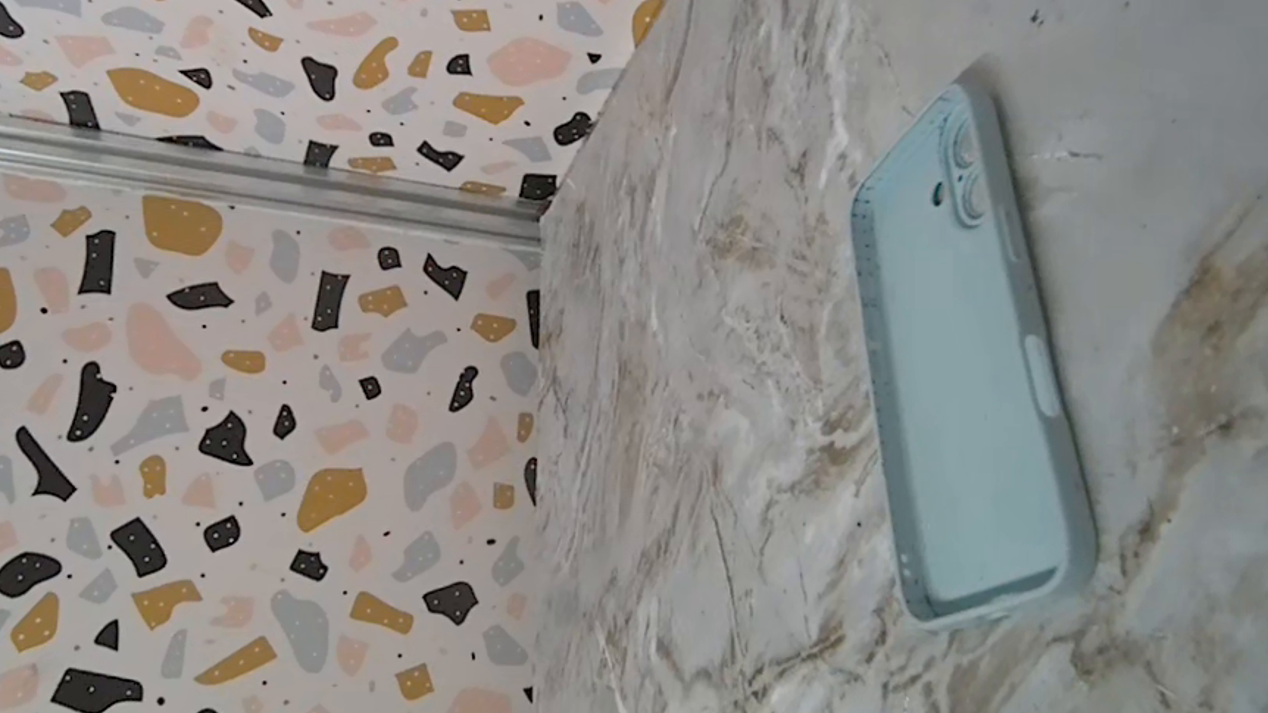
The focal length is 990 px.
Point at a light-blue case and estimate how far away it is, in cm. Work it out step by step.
Pixel: (992, 524)
Edges: (899, 139), (1010, 609)
Span in the image = √((1010 - 899)² + (609 - 139)²) = 483 px
True span ≈ 15.0 cm
Depth = focal length · true span / span in the image = 990 · 15.0 / 483 = 30.7 cm
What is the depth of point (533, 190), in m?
0.900
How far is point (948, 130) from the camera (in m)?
0.323
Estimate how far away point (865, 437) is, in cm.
35.5
